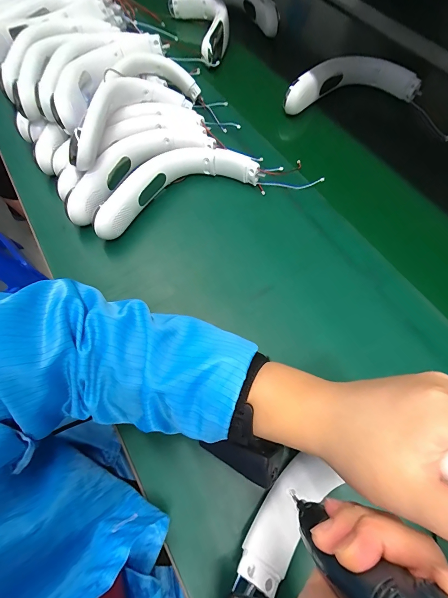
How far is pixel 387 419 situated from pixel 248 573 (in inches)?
7.61

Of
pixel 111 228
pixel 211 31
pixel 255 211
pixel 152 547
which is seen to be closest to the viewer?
pixel 152 547

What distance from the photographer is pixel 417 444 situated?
148mm

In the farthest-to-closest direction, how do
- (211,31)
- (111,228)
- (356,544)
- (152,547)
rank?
(211,31) > (111,228) > (152,547) > (356,544)

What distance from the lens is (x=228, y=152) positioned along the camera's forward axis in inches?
17.12

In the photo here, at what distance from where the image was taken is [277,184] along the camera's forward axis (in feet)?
1.475

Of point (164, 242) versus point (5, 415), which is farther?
point (164, 242)

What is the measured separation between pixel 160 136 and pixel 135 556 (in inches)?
20.49

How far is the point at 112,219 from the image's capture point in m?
0.385

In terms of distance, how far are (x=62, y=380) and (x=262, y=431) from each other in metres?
0.165

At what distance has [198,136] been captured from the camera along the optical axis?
0.451 m

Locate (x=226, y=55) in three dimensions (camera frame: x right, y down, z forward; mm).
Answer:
(4, -507, 623)

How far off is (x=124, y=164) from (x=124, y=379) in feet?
1.144

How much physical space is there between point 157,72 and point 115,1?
5.25 inches

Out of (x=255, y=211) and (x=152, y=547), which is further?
(x=255, y=211)

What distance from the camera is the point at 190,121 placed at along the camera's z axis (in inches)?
18.30

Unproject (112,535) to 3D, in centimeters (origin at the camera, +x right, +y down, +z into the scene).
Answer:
(-8.5, 18.0, 22.7)

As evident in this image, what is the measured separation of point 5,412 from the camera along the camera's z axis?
8.23 inches

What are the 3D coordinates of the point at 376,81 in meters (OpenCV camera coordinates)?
(0.285, -0.405, 0.558)

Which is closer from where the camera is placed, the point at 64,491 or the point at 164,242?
the point at 64,491

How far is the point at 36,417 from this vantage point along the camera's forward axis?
22.8cm

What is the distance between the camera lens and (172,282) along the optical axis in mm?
397

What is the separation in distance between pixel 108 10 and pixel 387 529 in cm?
77.6
